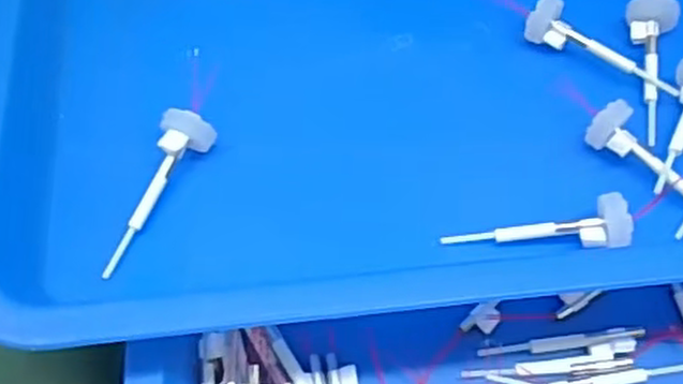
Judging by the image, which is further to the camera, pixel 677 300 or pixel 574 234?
pixel 677 300

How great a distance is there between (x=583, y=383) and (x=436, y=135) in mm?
112

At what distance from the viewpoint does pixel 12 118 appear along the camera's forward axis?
0.292 metres

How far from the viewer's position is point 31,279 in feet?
0.882

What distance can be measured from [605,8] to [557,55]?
3.4 cm

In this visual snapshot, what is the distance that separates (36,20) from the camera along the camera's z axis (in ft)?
1.041

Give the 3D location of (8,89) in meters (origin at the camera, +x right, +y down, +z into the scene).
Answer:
(-0.124, -0.038, 0.295)

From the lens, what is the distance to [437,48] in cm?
33.7

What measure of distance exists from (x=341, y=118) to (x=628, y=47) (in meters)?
0.126

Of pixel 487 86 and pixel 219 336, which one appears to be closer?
pixel 219 336

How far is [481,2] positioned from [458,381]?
6.48 inches

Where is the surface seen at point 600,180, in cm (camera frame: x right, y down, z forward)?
(10.1, -0.4, 30.4)

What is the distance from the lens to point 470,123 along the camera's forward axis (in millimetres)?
323

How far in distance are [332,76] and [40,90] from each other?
0.116 metres

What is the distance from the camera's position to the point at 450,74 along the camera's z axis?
0.332 metres

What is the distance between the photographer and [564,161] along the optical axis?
31.0 centimetres

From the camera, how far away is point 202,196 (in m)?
0.307

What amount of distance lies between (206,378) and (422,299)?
0.086 metres

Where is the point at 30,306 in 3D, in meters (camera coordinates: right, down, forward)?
(-0.101, 0.037, 0.261)

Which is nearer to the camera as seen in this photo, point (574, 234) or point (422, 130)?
point (574, 234)

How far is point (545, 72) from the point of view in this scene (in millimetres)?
325
